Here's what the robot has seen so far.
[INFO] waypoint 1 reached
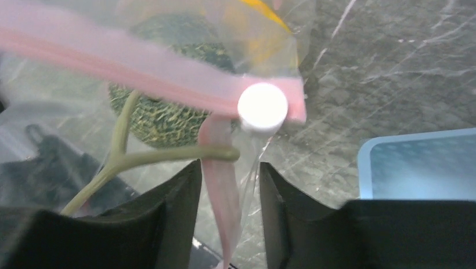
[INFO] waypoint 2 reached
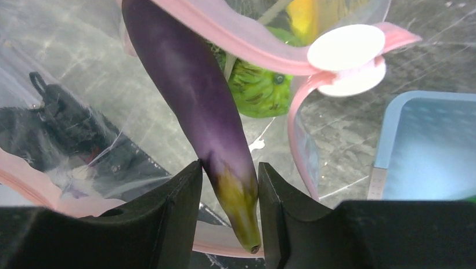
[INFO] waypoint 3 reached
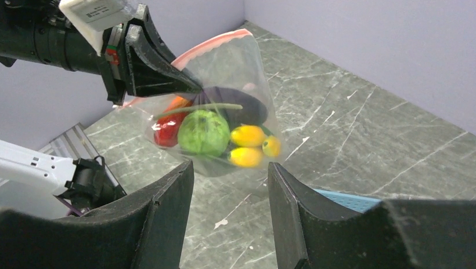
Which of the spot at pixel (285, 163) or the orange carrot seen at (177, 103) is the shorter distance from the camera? the orange carrot seen at (177, 103)
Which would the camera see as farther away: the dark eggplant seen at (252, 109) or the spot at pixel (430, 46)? the spot at pixel (430, 46)
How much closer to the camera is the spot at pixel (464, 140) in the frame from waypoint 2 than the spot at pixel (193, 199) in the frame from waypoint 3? 34.5 cm
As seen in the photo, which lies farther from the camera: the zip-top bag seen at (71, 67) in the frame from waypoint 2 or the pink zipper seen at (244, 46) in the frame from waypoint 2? the zip-top bag
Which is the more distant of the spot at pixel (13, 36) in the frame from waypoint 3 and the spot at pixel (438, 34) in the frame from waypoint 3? the spot at pixel (438, 34) in the frame from waypoint 3
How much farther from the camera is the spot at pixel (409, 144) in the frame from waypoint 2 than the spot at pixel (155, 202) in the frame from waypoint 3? 18.2 cm
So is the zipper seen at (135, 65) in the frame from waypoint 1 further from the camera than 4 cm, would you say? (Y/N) Y
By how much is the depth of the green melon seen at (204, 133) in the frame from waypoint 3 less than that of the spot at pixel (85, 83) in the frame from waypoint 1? 7.7 cm
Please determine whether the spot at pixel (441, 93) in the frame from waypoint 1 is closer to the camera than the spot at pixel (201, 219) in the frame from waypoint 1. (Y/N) Y
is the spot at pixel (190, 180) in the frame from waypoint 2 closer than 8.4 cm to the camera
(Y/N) N
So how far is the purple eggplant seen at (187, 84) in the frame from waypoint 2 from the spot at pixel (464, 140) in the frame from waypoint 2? 28.4 cm
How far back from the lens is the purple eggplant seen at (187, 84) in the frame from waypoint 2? 13.4 cm
